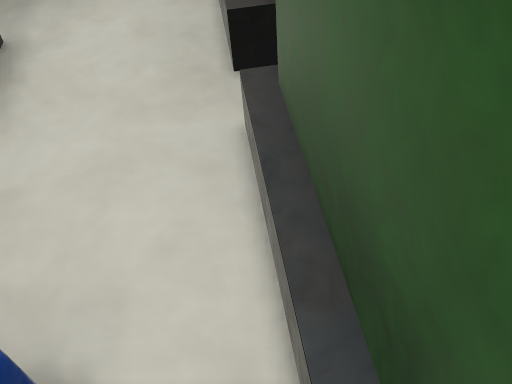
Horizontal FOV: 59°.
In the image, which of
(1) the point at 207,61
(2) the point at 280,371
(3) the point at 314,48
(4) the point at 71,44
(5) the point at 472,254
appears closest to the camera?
(5) the point at 472,254

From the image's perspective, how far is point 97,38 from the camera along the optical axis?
1490 mm

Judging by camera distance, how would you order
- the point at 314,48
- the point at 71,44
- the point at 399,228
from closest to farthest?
the point at 399,228, the point at 314,48, the point at 71,44

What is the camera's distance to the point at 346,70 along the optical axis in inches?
17.73

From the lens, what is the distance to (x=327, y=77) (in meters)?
0.531

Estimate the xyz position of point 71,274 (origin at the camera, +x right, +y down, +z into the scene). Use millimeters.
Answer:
(-337, 150, 825)

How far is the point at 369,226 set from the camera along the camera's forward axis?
453 mm

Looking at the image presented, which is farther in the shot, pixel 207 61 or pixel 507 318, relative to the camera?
pixel 207 61

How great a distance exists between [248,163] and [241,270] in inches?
11.21

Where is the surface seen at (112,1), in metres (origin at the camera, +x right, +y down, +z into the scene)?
(-0.539, -0.716, 1.698)

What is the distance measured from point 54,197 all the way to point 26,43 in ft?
2.630

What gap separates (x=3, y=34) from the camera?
1561 millimetres

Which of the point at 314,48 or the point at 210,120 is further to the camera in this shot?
the point at 210,120

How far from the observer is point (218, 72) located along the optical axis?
50.63 inches

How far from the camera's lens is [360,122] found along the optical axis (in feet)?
1.412

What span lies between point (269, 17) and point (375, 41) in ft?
2.933

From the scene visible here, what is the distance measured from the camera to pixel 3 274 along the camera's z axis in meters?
0.835

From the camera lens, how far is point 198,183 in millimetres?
970

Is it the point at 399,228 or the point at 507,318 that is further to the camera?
the point at 399,228

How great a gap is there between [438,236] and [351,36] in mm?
213

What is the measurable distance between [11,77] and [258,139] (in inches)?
36.79

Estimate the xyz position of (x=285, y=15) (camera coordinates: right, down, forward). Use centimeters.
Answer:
(4.9, -29.2, 74.7)

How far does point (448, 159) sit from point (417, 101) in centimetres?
5.1
